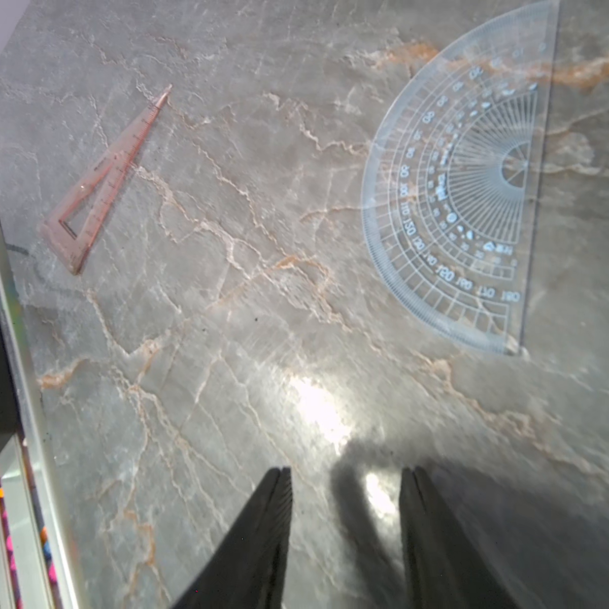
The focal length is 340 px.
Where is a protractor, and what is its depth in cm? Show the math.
Location: (457, 148)
Edges: (435, 329), (467, 33)
Apparent size = sqrt((467 - 435)^2 + (329 - 33)^2) = 298 px
True size: about 9.7 cm
Depth = focal length * true size / apparent size = 340 * 9.7 / 298 = 11.1 cm
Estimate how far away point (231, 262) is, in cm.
14.7
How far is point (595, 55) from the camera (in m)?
0.099
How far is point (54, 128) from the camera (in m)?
0.257
